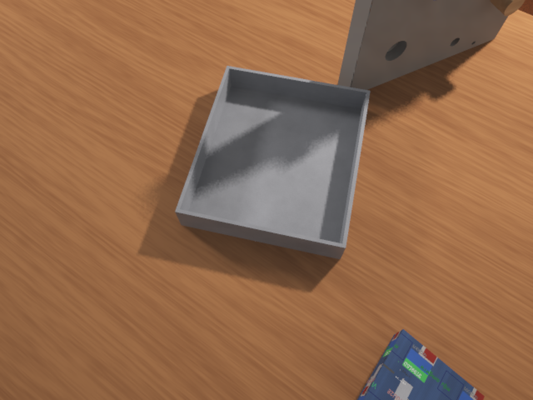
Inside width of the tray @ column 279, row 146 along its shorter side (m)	0.145
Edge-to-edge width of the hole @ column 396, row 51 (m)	0.025
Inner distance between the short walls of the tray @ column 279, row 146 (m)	0.167
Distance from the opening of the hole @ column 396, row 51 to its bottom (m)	0.012
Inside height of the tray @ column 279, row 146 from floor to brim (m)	0.027
